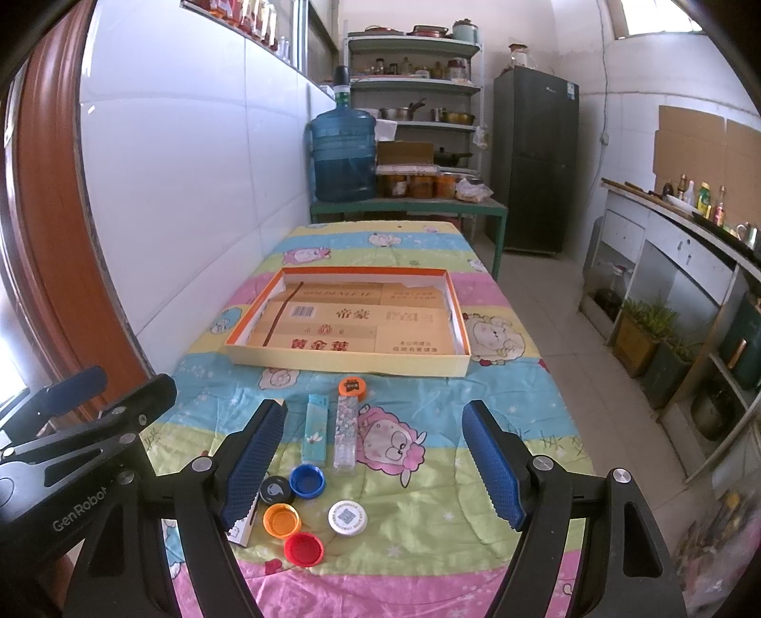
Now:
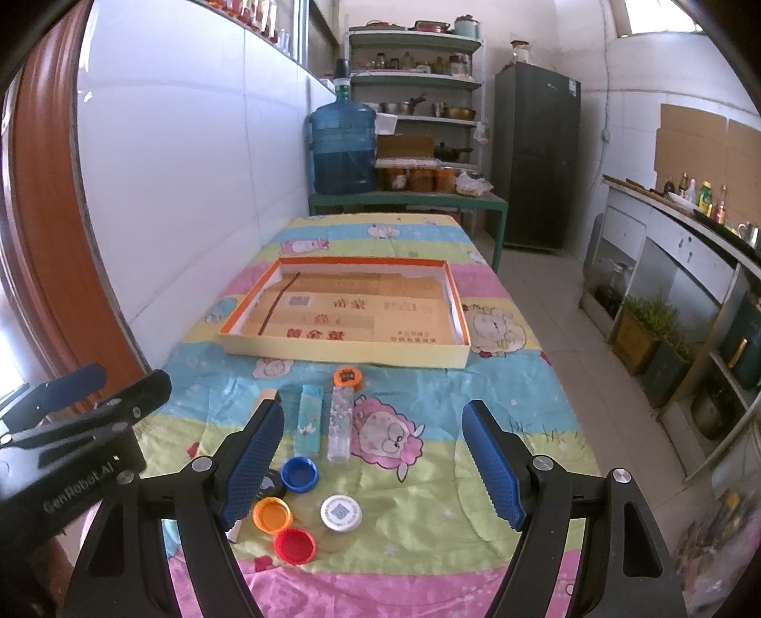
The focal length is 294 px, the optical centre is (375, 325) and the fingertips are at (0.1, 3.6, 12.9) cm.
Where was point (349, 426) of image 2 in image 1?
[354, 435]
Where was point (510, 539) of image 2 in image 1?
[509, 540]
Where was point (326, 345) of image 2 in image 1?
[330, 356]
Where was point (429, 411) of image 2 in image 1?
[430, 419]
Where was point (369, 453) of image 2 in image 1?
[374, 460]
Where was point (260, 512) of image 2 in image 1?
[270, 518]
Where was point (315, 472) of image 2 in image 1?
[322, 479]
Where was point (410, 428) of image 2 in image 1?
[412, 436]
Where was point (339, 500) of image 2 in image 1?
[345, 506]
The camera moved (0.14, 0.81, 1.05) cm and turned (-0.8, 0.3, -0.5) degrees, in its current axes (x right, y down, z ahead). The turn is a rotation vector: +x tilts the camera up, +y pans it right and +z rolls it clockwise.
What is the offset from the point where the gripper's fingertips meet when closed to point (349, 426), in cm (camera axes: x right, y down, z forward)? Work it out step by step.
Match in image 1: (354, 435)
Lens distortion: small
Corrected for the turn = (354, 435) rotated by (0.8, -0.3, 0.5) degrees = (352, 430)
Parallax in y = 430 − 426 = 4 px, too small to triangulate
Depth by eye ≈ 24.6 cm
Right of the camera ≈ -2.3 cm
Down from the camera ≈ 8.9 cm
Offset = (right, down, depth) − fingertips = (-2.3, 8.9, 24.6) − (0.1, 3.6, 12.9) = (-2.4, 5.3, 11.7) cm
If I closed now, would that point be between the fingertips? no
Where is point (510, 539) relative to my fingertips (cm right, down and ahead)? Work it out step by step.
Match in image 1: (509, 540)
Lens distortion: too large to triangulate
Depth by eye ≈ 16.5 cm
Right of the camera ≈ 10.5 cm
Down from the camera ≈ 16.7 cm
Offset = (right, down, depth) − fingertips = (10.5, 16.7, 16.5) − (0.1, 3.6, 12.9) = (10.4, 13.1, 3.6) cm
If I closed now, would that point be between the fingertips? no
